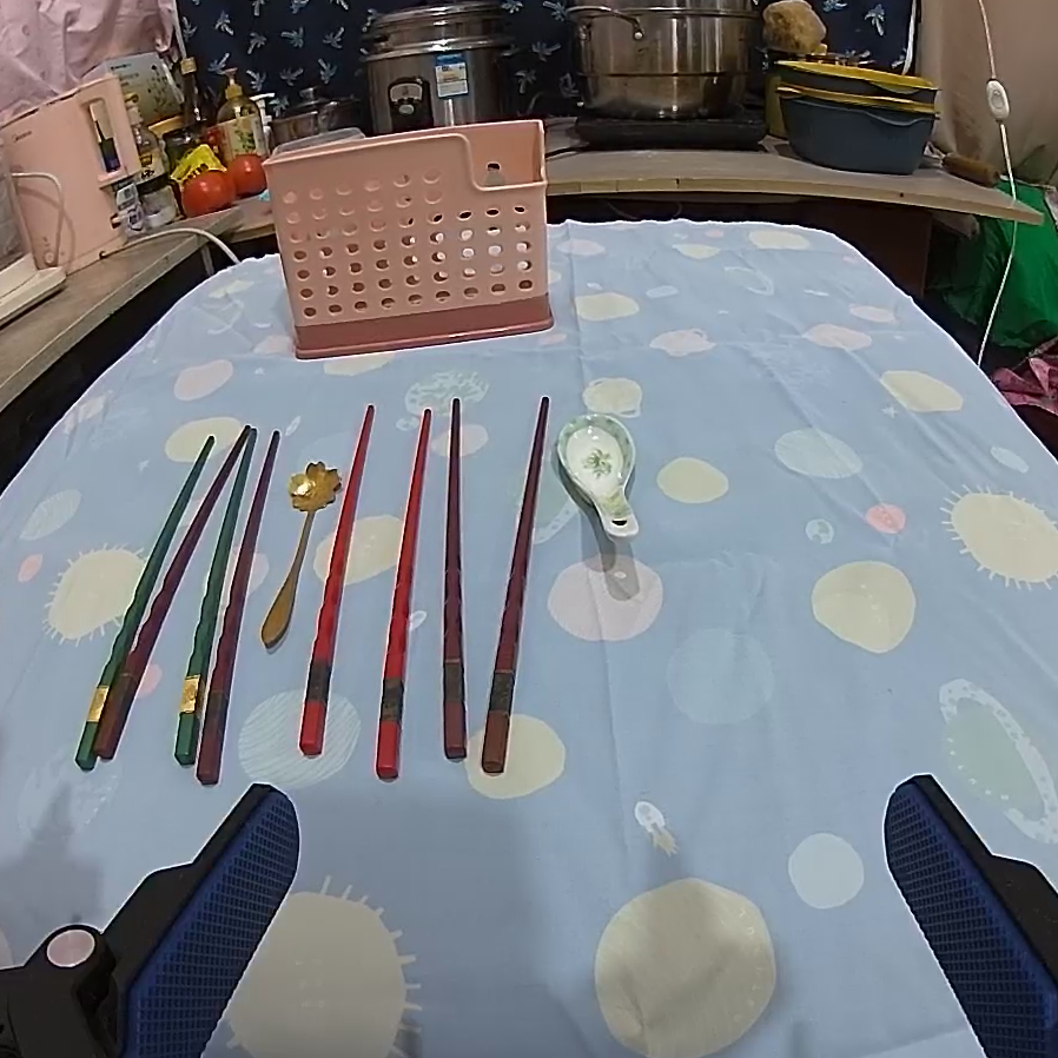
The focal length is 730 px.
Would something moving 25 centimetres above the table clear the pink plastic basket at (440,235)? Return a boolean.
True

